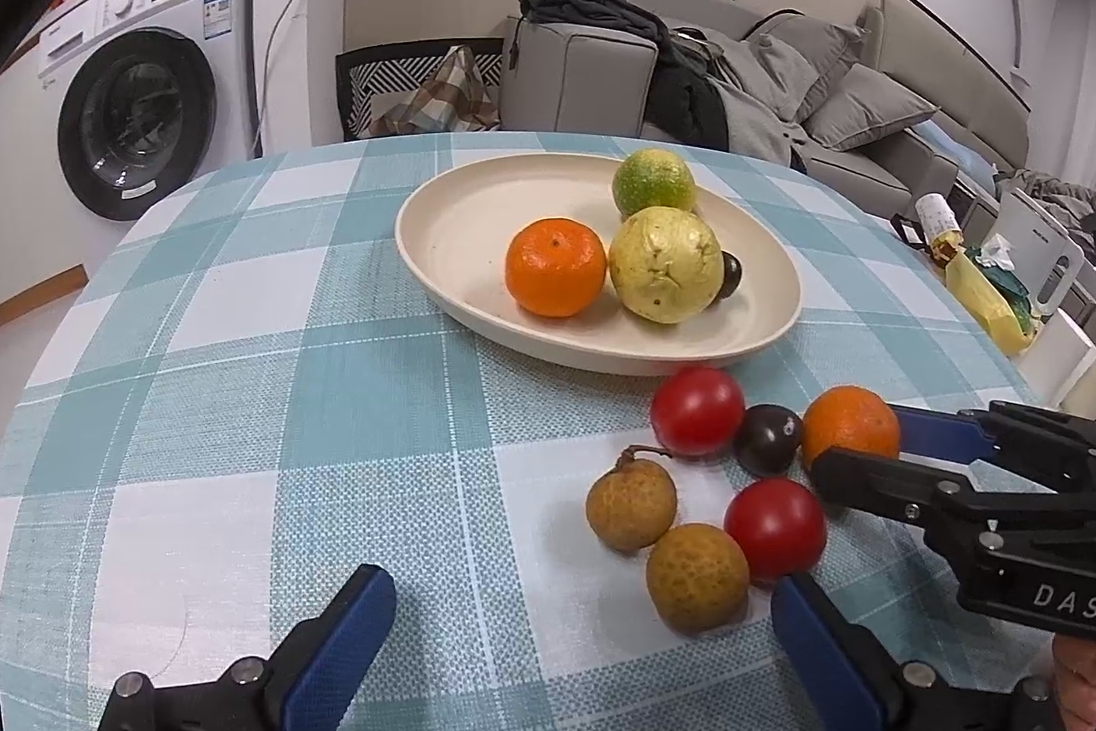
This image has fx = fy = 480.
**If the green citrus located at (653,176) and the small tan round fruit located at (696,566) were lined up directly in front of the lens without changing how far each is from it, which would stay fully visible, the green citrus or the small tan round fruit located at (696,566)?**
The small tan round fruit

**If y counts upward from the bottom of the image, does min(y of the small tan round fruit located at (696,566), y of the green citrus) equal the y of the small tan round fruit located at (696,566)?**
Yes

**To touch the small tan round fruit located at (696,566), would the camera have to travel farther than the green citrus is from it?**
No

